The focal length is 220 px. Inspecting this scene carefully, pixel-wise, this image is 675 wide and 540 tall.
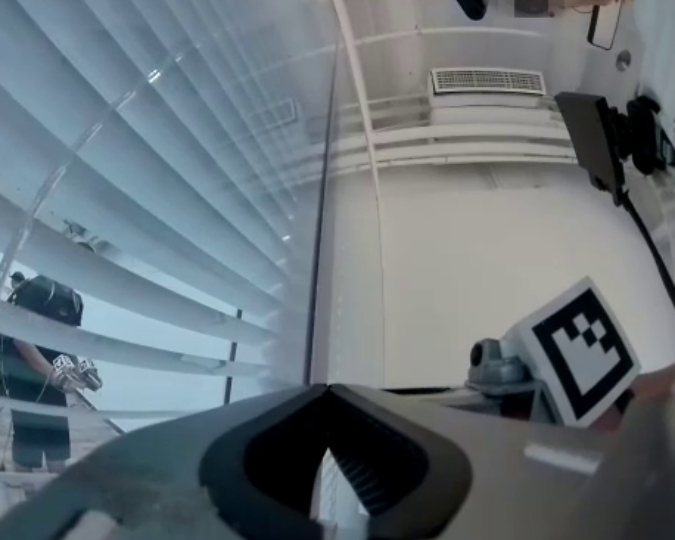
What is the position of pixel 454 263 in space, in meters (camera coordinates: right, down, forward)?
(0.877, -0.048, 1.577)

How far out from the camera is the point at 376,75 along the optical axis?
163.6cm

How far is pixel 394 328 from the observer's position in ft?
4.800

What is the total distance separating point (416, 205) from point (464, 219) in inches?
16.68

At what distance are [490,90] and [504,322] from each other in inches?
64.81

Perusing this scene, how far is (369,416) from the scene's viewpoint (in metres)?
0.065

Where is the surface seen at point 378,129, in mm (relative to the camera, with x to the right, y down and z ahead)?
(400, -1329, 1888)

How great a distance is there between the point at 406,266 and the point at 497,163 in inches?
61.24

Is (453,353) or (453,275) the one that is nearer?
(453,353)

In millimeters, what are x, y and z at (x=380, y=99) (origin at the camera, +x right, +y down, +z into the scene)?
(402, -1482, 1651)

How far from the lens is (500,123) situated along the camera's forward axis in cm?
135.1

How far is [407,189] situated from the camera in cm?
194.8

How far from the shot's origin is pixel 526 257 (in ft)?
4.839

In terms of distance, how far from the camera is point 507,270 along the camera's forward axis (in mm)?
1470

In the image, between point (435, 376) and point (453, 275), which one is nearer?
point (435, 376)

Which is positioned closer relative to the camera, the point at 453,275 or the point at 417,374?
the point at 417,374

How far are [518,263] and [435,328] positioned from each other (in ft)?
2.804

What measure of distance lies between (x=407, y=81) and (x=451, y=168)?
0.922 m

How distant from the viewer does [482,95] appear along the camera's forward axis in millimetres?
1258

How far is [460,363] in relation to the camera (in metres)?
1.294

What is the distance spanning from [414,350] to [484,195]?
1487 millimetres
